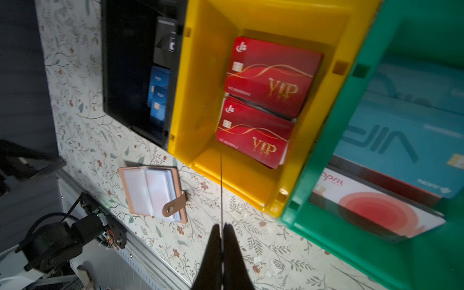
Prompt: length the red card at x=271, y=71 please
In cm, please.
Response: 8.4 cm.

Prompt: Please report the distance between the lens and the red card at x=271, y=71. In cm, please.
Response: 16.1 cm.

